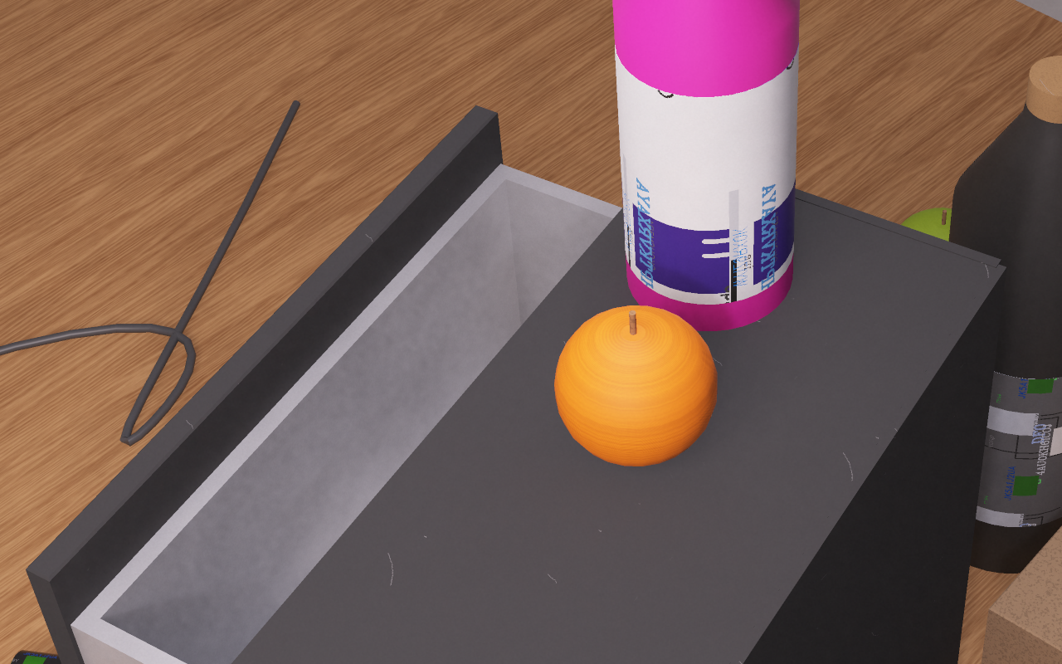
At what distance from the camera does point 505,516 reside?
77.9 centimetres

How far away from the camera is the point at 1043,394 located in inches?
41.61

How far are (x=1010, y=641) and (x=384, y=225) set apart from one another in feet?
1.285

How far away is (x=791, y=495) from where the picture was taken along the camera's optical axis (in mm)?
777

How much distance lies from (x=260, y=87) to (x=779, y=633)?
856 mm

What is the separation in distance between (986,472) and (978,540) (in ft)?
0.184

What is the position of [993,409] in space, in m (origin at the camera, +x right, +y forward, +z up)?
(0.235, 1.073, -0.039)

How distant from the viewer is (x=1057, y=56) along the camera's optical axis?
38.57 inches

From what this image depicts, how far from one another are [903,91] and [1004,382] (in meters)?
0.443

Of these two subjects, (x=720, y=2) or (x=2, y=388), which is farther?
(x=2, y=388)

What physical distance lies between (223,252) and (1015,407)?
554 millimetres

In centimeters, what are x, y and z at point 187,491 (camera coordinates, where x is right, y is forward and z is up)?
(-13.7, 84.3, -6.4)

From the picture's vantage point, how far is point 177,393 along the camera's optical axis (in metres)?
1.293

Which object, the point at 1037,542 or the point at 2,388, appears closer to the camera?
the point at 1037,542

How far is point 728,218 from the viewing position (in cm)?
79.7

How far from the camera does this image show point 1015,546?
1142mm

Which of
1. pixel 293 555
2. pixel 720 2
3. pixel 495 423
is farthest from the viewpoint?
pixel 293 555

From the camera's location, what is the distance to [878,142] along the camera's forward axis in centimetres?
142.0

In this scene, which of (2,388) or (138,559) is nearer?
(138,559)

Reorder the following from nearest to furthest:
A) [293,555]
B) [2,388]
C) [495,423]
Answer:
[495,423] → [293,555] → [2,388]

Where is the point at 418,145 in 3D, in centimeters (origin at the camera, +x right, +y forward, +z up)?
(-7.7, 145.1, 12.8)

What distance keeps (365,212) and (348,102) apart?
119 millimetres

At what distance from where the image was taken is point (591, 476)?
31.10 inches
